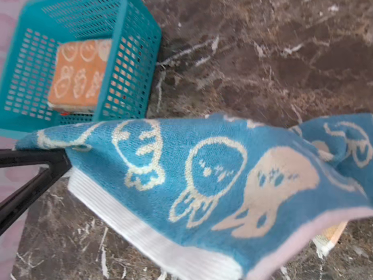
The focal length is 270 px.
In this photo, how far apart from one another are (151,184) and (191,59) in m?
0.310

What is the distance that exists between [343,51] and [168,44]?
308mm

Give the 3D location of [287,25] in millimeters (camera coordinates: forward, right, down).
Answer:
(353, 140, -149)

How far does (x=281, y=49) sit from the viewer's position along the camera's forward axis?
353 mm

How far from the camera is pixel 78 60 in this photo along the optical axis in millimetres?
607

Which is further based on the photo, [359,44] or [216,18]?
[216,18]

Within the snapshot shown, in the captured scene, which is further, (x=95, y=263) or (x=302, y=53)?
(x=95, y=263)

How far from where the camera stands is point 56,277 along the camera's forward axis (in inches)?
22.58

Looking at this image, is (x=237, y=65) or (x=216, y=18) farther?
(x=216, y=18)

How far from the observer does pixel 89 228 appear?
54.2 centimetres

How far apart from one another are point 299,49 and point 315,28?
32mm

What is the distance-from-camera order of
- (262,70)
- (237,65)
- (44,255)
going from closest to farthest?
(262,70) → (237,65) → (44,255)

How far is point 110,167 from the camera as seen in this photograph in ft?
0.709

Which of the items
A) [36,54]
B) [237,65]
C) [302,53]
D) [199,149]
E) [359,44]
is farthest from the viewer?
[36,54]

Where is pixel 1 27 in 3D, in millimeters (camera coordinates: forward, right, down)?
(691, -379, -226)

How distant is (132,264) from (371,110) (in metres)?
0.402

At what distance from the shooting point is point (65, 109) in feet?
2.032

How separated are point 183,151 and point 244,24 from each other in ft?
0.955

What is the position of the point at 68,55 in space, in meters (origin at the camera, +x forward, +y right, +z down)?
(0.630, -0.230, -0.163)

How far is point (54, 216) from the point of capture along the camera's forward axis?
621 mm

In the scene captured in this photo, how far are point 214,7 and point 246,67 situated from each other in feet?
0.433

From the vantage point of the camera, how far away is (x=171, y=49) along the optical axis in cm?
49.7

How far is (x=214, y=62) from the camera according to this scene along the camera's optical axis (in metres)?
0.427
